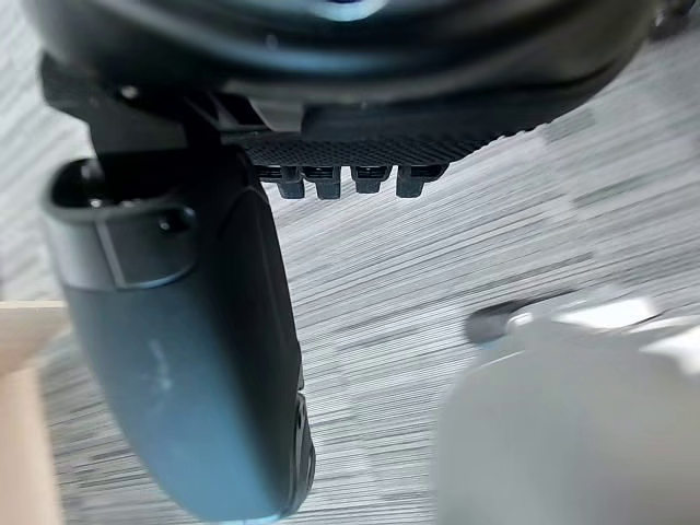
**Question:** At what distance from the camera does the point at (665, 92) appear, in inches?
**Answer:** 18.5 inches from the camera.

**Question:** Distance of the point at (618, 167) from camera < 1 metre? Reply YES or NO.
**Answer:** YES

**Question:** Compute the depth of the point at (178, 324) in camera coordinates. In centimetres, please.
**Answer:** That's 5.1 centimetres.

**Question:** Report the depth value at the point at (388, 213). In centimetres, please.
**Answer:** 59.9 centimetres or so.

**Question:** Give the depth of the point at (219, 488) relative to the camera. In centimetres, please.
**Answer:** Somewhere near 6.6 centimetres.

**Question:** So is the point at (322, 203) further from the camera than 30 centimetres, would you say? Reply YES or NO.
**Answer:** YES

